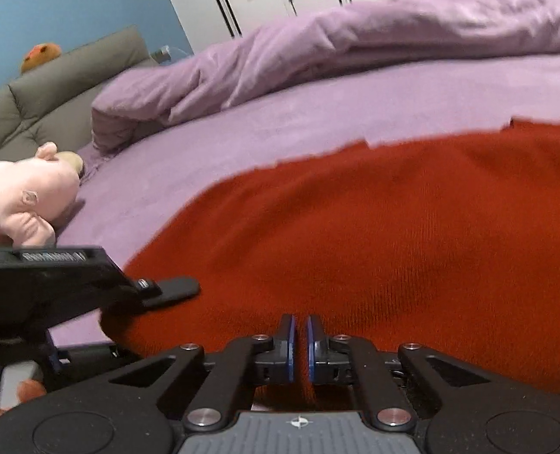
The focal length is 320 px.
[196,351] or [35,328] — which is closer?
[196,351]

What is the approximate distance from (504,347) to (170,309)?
182 millimetres

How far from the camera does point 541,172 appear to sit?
0.534 ft

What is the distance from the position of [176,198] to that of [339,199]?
266 mm

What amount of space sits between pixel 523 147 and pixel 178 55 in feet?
7.969

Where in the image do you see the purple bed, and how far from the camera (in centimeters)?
(251, 123), 57.2 centimeters

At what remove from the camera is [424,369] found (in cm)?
7.1

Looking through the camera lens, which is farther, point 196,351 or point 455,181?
point 455,181

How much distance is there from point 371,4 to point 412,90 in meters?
0.322

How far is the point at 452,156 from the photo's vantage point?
20.6 centimetres

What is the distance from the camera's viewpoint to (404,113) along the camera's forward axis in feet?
1.211

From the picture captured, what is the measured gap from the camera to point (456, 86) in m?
0.393

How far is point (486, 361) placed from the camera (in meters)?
0.103

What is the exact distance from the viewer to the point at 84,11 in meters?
1.303

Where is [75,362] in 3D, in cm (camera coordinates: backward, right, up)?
(-16.9, -13.8, -8.7)

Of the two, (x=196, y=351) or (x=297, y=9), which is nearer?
(x=196, y=351)

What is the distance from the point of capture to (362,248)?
0.575 ft

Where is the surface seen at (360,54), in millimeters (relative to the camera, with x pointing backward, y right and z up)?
(-629, 171, 386)
